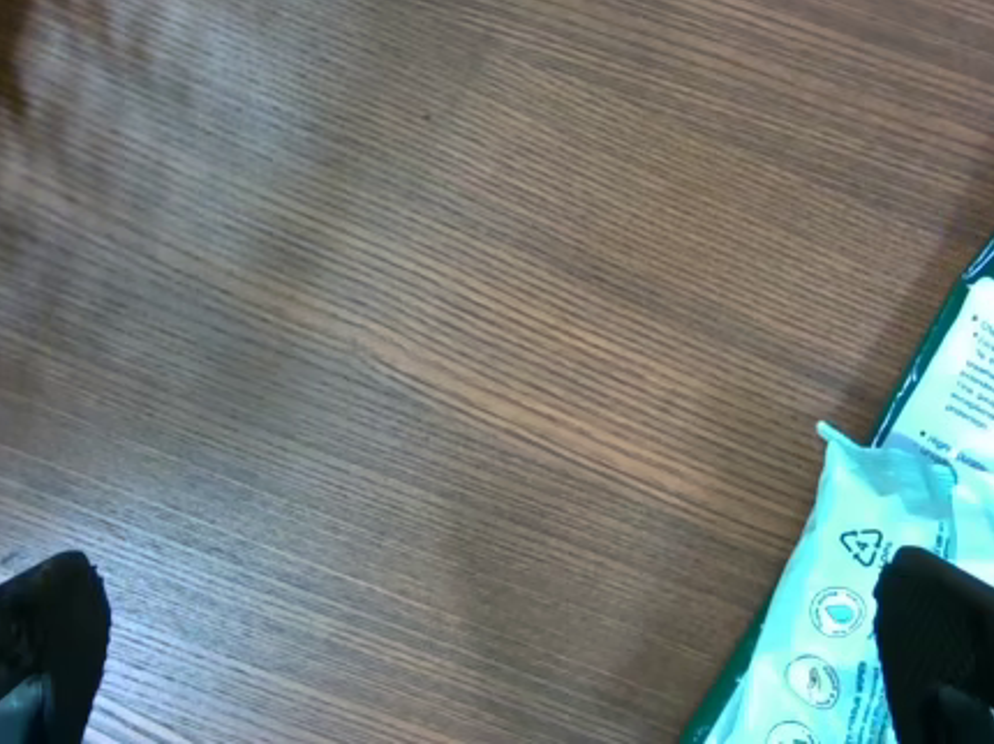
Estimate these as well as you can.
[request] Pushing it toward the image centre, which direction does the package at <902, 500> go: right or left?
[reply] Left.
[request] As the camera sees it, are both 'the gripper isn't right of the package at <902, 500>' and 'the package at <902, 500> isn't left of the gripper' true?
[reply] Yes.
